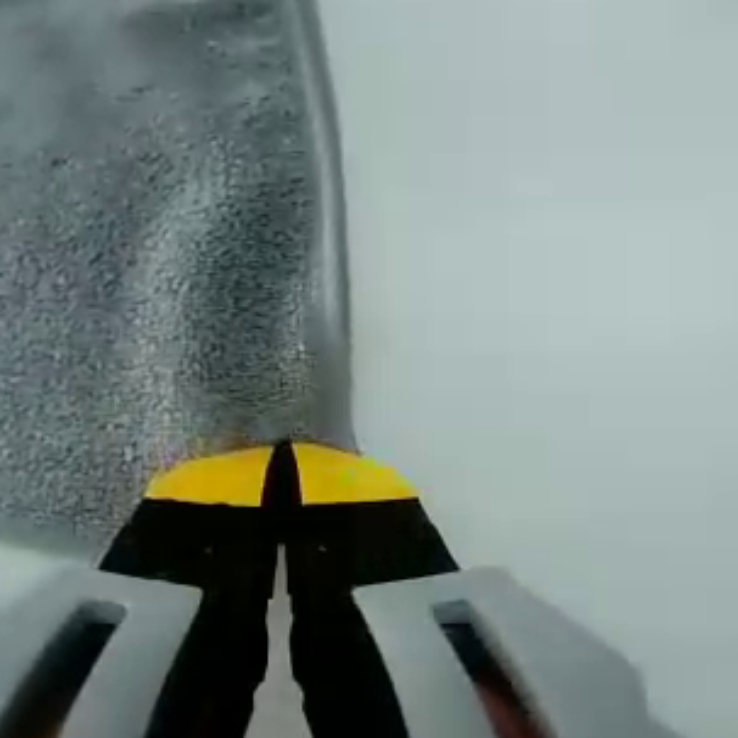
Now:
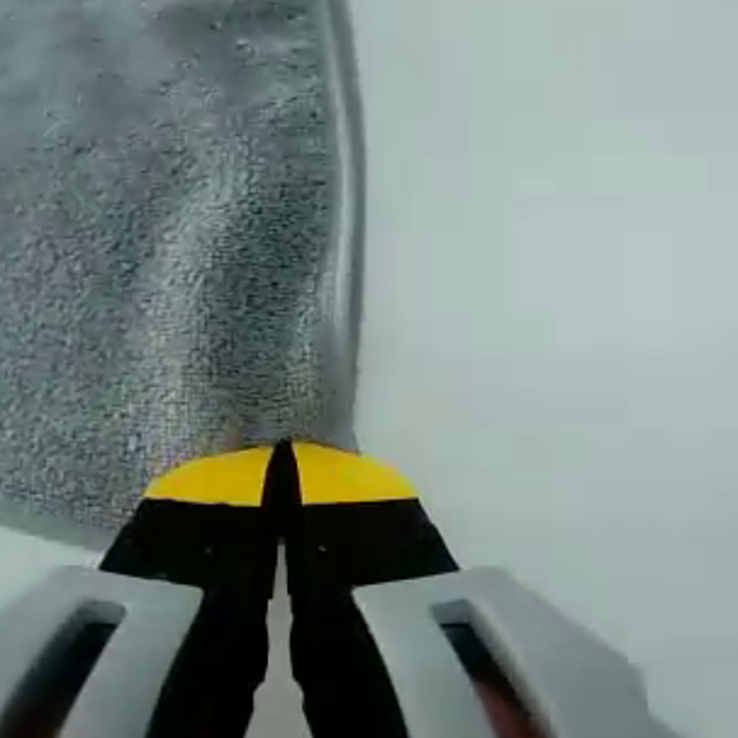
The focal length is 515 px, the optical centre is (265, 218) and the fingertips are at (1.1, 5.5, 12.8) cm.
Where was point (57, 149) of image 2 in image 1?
[33, 163]
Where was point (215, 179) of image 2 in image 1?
[193, 183]
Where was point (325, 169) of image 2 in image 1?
[302, 166]
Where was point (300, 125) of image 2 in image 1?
[275, 124]
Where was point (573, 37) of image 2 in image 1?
[560, 47]
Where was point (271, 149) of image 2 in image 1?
[247, 150]
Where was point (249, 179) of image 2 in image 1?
[227, 181]
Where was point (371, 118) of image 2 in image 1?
[346, 112]
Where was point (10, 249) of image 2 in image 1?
out of view
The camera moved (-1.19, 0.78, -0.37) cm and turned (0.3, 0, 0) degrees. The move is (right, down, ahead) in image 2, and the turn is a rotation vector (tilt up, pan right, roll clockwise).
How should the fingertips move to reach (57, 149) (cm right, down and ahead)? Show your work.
Same point in image 1: (33, 163)
Lens distortion: too large to triangulate
Depth by eye ≈ 16.4 cm
Right of the camera ≈ -7.1 cm
Down from the camera ≈ -2.3 cm
Offset = (right, down, depth) - fingertips = (-7.1, -2.3, 16.4) - (1.1, 5.5, 12.8) = (-8.2, -7.8, 3.6) cm
Between the fingers? no
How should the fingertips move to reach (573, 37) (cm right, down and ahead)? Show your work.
Same point in image 1: (560, 47)
Lens distortion: too large to triangulate
Depth by eye ≈ 19.1 cm
Right of the camera ≈ 13.8 cm
Down from the camera ≈ -8.1 cm
Offset = (right, down, depth) - fingertips = (13.8, -8.1, 19.1) - (1.1, 5.5, 12.8) = (12.7, -13.6, 6.3) cm
Between the fingers? no
